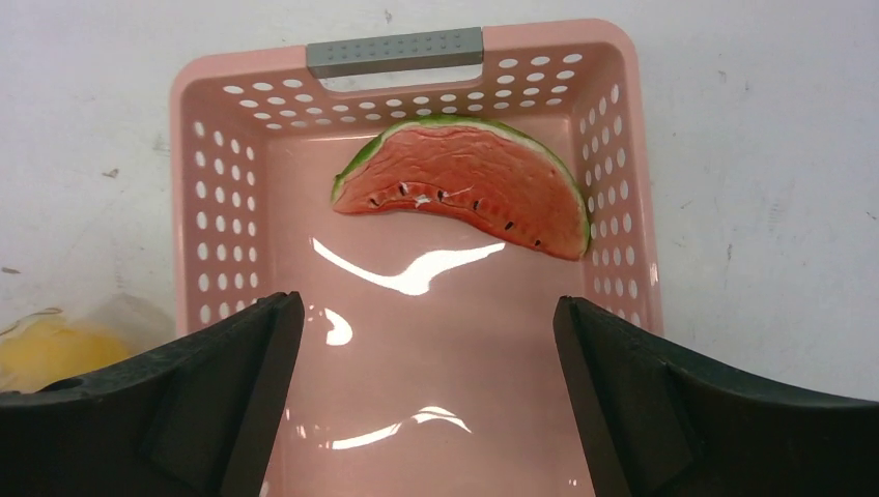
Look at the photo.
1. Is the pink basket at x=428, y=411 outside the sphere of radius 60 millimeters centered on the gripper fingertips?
yes
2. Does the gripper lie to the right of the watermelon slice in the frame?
no
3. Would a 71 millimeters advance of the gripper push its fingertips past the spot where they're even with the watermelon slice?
no
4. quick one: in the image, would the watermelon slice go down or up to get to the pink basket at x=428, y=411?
down
